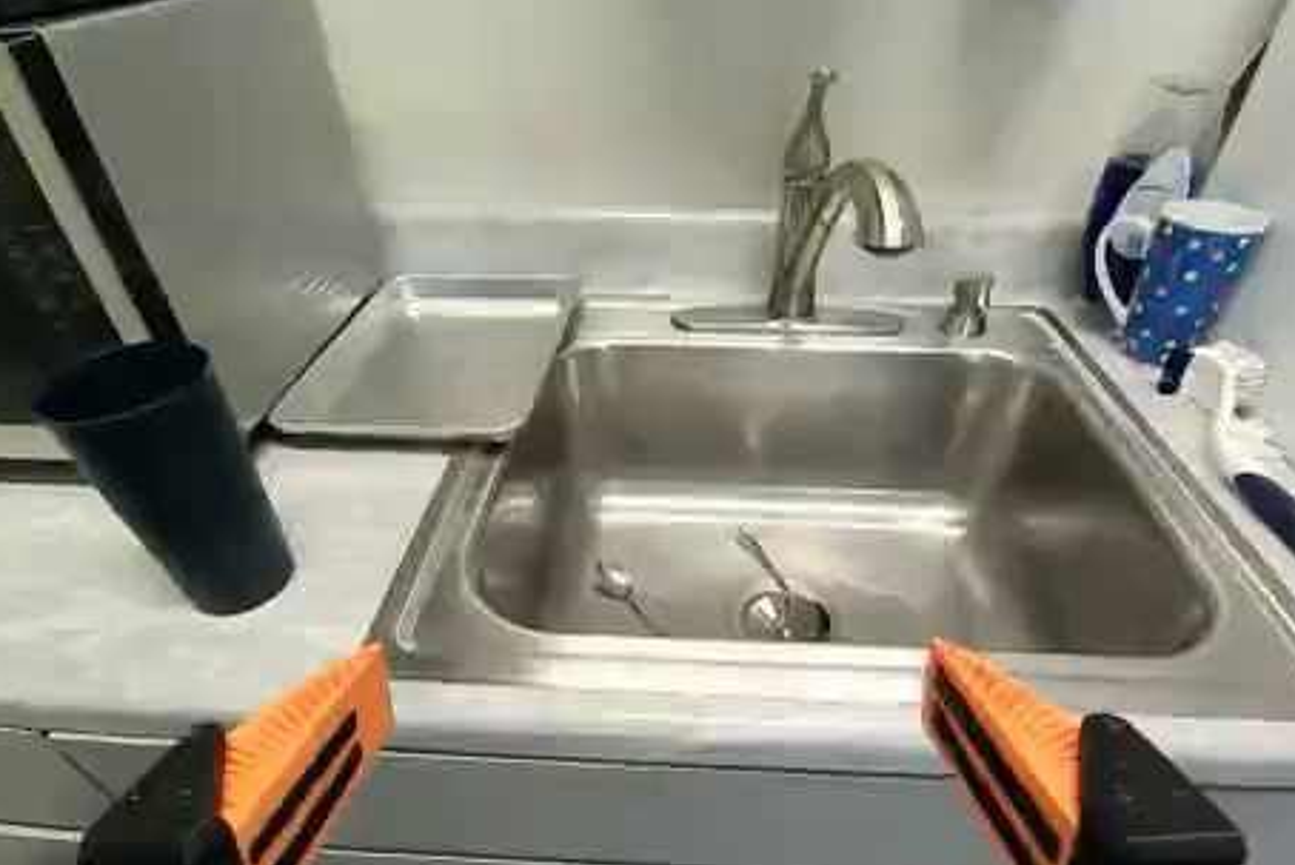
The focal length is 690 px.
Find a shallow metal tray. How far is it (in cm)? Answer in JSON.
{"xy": [443, 361], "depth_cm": 73.2}
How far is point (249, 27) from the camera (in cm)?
55.5
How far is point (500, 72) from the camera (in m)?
0.736
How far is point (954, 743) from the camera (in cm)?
16.4
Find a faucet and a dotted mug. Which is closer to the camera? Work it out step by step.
Faucet: at (791, 292), depth ≈ 74.2 cm
Dotted mug: at (1199, 246), depth ≈ 62.8 cm
Compare the depths: 62.8 < 74.2
Closer to the camera: dotted mug
